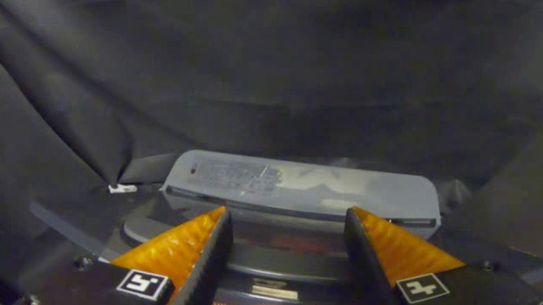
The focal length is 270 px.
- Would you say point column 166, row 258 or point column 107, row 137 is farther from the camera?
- The farther one is point column 107, row 137.
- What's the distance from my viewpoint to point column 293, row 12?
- It's about 14.6 inches away.
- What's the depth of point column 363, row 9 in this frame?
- Approximately 13.7 inches.
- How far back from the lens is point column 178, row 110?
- 24.6 inches.
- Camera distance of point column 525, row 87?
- Somewhere near 16.2 inches.
